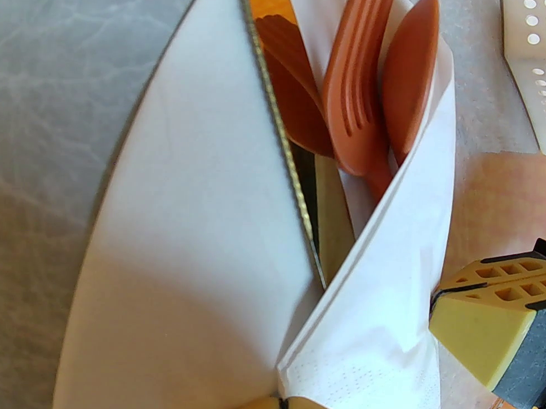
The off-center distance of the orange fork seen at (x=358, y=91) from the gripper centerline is 1 in to the right.
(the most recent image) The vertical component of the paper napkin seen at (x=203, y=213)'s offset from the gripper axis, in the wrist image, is 2 in up.
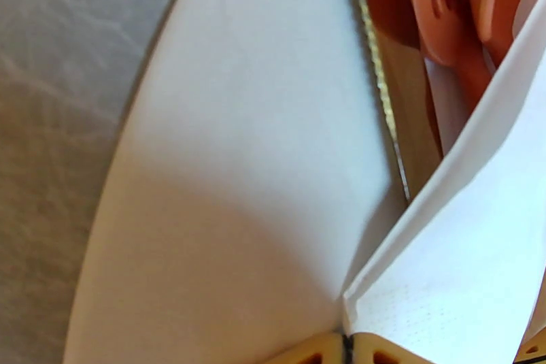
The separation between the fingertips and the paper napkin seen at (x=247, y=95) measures 2 in.
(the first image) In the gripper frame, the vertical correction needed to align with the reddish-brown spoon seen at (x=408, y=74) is 3 in up.
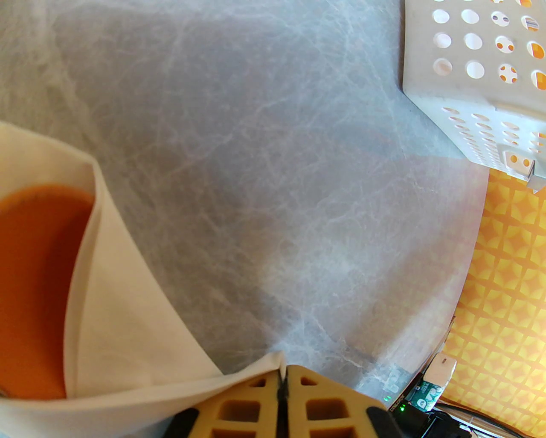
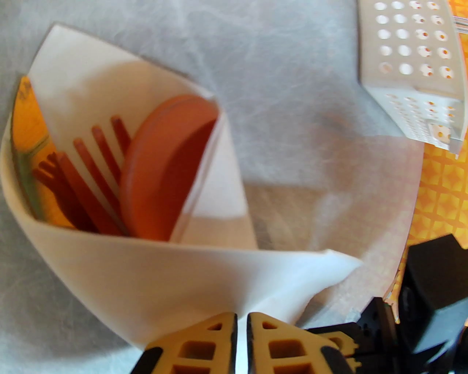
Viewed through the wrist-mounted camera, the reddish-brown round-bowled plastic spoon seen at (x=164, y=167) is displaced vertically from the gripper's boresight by 2 in up.
